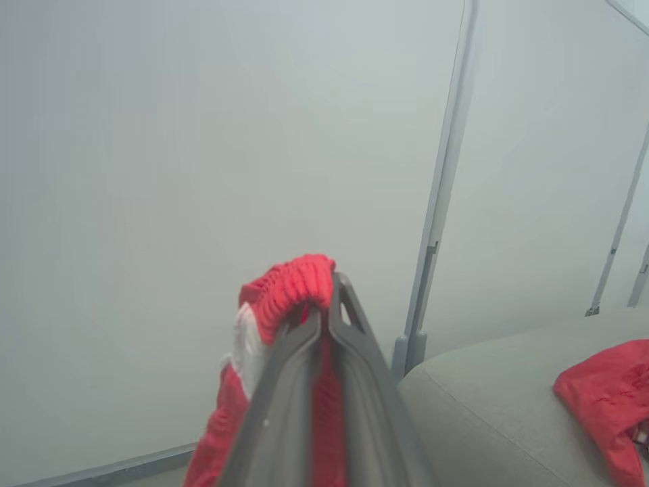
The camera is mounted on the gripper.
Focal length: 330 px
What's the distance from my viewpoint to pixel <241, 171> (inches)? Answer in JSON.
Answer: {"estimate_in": 22.9}
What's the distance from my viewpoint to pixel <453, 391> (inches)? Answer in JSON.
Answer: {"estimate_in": 20.0}
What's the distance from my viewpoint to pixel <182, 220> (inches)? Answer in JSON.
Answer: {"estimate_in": 22.0}
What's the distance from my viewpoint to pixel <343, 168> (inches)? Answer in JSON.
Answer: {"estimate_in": 26.7}
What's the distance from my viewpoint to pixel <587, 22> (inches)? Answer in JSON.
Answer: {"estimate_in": 32.5}
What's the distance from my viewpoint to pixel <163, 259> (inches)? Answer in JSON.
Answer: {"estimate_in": 21.9}
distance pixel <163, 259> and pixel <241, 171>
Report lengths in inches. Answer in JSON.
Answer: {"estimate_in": 7.9}
